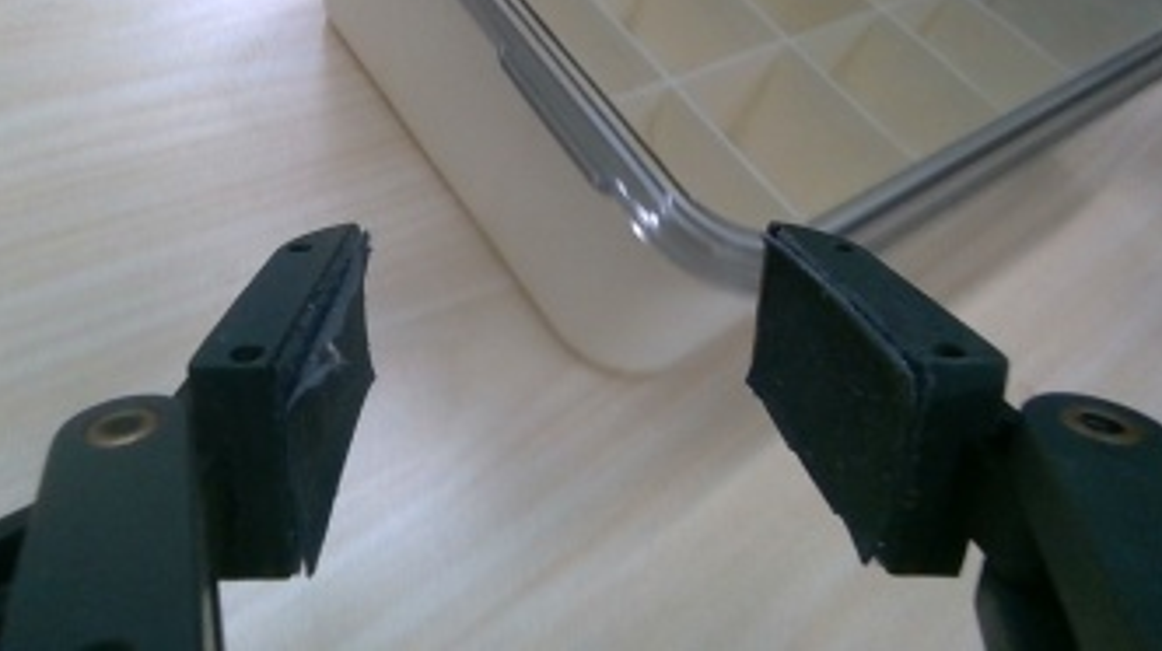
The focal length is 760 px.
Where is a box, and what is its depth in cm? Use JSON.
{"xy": [904, 64], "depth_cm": 27.9}
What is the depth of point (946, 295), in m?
0.275
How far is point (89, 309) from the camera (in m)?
0.194
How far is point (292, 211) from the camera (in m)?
0.226
